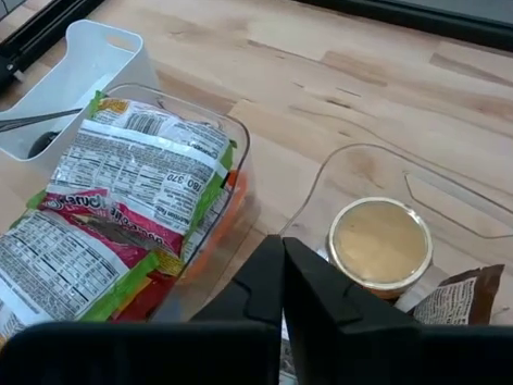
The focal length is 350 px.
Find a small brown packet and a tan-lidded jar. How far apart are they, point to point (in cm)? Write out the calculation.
Small brown packet: pixel (459, 303), depth ≈ 19.7 cm
Tan-lidded jar: pixel (378, 236), depth ≈ 21.1 cm
Gap across the image ≈ 5.5 cm
Depth gap = 21.1 - 19.7 = 1.4 cm
Total distance = sqrt(gap across the image^2 + depth gap^2) = sqrt(5.5^2 + 1.4^2) = 5.7 cm
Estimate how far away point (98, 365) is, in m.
0.036
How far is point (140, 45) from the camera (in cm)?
42.1
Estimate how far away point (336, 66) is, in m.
0.439
